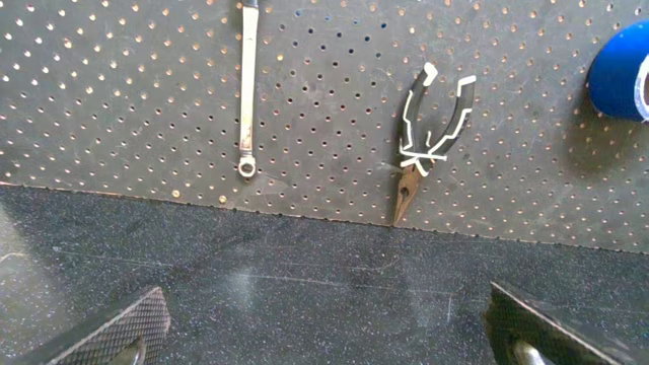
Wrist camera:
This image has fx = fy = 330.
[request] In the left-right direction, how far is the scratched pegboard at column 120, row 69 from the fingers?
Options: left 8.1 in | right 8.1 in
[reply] left 8.1 in
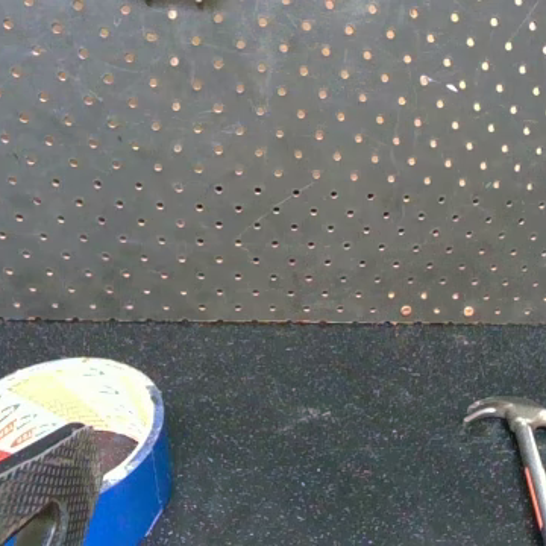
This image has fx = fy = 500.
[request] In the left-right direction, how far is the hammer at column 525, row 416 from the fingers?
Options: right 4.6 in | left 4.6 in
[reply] right 4.6 in
